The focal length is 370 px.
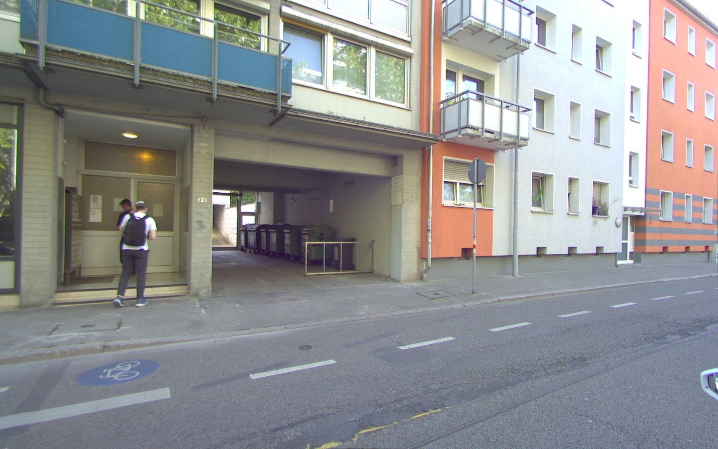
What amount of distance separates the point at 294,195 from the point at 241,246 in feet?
18.1

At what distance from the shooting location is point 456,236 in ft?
35.8

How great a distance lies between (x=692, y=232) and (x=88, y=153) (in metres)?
26.4

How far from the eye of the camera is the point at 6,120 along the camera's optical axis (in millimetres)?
6040

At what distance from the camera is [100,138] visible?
867 cm

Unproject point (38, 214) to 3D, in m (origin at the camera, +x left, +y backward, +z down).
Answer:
(5.45, -6.21, -0.20)

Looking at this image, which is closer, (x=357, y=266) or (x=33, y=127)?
(x=33, y=127)

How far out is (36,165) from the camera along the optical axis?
20.3ft

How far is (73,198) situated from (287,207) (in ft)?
34.5

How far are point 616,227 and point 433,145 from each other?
10.4 m

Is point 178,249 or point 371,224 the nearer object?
point 178,249

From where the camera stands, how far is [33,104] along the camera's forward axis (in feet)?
20.2

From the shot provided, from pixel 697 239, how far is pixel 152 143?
2585cm

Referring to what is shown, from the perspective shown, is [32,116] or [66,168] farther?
[66,168]

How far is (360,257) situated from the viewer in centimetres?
1219

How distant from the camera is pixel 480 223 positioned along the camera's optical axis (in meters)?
11.4

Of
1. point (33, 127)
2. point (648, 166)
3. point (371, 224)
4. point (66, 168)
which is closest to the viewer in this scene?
point (33, 127)

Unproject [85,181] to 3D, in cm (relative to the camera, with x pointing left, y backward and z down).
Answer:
(637, -848, -102)

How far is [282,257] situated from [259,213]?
6.78 metres

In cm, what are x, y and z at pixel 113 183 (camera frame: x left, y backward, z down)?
(592, -877, -100)

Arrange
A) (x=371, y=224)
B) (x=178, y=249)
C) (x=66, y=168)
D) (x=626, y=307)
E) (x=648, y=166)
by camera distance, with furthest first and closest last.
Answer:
(x=648, y=166) > (x=371, y=224) > (x=178, y=249) > (x=66, y=168) > (x=626, y=307)

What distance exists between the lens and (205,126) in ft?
24.8

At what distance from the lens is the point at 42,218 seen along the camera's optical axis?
6.24m
